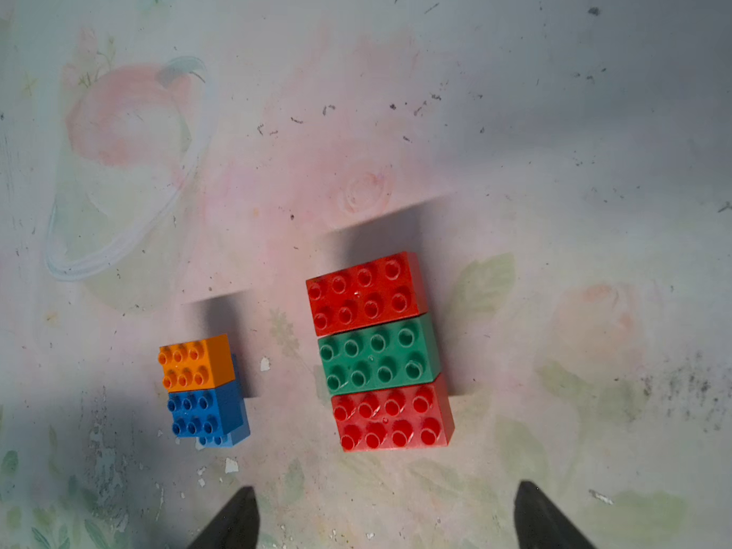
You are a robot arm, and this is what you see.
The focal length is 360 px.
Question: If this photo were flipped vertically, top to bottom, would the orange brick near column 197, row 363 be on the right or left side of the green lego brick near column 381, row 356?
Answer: left

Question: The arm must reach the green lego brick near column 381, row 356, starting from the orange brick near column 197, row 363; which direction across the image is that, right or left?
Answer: right

